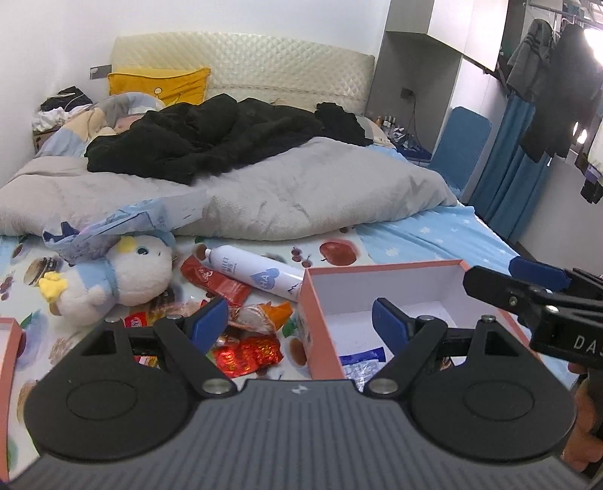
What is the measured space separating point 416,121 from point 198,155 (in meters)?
1.905

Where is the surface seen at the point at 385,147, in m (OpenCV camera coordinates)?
(0.488, -0.512, 1.526)

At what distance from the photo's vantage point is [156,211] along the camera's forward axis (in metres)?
0.408

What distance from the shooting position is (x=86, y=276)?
1.130 feet

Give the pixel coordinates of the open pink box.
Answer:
[324,302]

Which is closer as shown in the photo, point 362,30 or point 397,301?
point 397,301

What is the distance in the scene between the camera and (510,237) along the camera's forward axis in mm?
2010

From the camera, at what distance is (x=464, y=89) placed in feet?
5.209

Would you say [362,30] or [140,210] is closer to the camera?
[140,210]

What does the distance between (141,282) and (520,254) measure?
2.647 meters

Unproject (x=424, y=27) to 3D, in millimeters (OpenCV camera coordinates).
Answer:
(772, -1302, 1272)

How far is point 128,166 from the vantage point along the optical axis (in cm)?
63.4

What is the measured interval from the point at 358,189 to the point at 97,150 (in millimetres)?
780

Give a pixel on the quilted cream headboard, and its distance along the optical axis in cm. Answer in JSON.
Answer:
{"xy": [241, 64], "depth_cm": 155.4}

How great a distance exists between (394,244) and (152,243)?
576 millimetres

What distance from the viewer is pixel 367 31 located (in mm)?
1657

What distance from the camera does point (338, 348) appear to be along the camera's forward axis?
445mm

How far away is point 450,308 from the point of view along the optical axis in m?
0.532

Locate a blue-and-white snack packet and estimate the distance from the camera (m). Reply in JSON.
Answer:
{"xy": [361, 363], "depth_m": 0.398}
